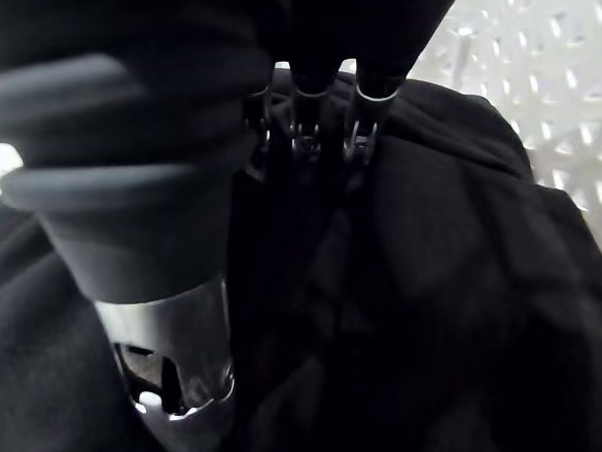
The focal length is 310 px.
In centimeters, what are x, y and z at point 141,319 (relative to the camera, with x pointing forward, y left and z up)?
(5.8, 3.1, -1.8)

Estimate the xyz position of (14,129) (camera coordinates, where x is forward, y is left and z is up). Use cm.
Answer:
(5.1, 5.0, 1.7)

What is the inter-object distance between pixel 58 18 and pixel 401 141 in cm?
13.3

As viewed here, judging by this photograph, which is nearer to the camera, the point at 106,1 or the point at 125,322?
the point at 106,1

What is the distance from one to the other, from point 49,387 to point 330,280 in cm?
8.8

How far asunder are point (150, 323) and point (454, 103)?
0.163 metres

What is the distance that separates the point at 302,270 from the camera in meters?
0.116

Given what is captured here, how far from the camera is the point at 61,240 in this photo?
59 mm

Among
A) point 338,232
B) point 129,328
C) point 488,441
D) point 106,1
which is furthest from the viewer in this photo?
point 338,232

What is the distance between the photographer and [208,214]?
53mm

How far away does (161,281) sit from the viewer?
0.059m

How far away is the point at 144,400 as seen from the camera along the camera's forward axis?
61 mm

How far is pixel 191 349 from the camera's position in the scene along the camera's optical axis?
0.060 meters

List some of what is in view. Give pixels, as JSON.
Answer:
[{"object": "black clothes", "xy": [454, 287]}]

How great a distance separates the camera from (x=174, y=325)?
0.059m

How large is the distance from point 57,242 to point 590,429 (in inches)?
5.95

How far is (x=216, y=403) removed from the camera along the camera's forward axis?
0.068m

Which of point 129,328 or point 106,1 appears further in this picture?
point 129,328
